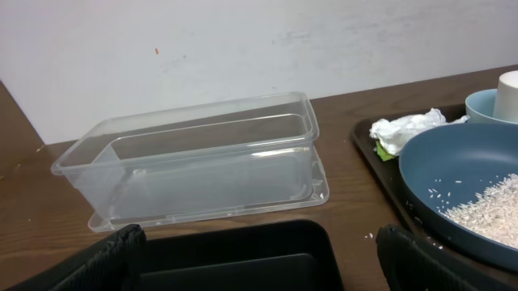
Distance between end-effector fingertips and the light blue bowl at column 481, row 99?
44.6 cm

Please estimate how far the white cup lies ahead of the gripper tips along its pointing axis.
24.9 cm

The white cup sideways from the fingers: how far?
30.9 cm right

